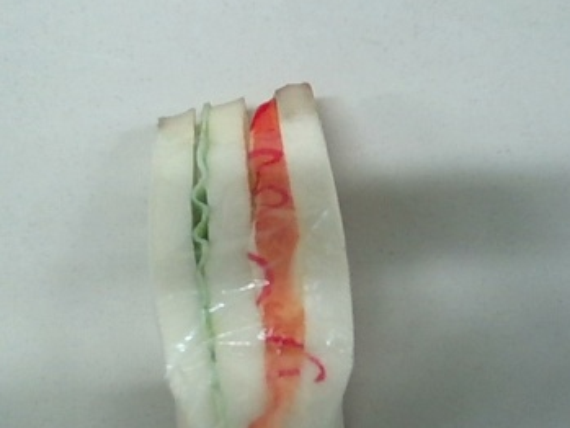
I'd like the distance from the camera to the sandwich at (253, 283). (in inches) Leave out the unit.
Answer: 5.7
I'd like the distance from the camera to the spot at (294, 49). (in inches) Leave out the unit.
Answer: 8.1
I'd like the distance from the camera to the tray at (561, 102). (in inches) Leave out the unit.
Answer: 8.2
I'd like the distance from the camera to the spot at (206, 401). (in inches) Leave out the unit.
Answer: 5.3
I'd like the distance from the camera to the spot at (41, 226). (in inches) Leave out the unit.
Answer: 8.6
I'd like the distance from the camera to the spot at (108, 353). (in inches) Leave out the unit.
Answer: 9.0
